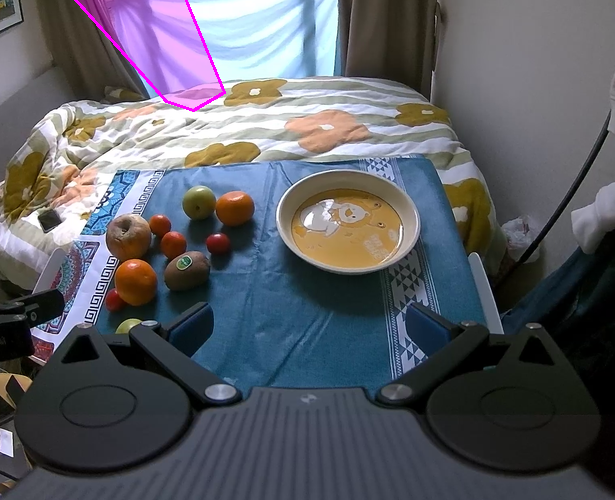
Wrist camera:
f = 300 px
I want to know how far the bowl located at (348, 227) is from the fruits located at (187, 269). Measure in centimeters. 22.9
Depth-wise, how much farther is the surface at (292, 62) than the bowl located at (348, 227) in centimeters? 103.8
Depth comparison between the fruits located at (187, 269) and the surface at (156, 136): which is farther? surface at (156, 136)
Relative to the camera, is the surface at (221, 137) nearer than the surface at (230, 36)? yes
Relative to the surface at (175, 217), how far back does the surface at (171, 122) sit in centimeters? 60.3
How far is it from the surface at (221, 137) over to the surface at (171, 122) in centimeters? 30.7
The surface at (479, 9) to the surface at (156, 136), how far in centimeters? 139.3
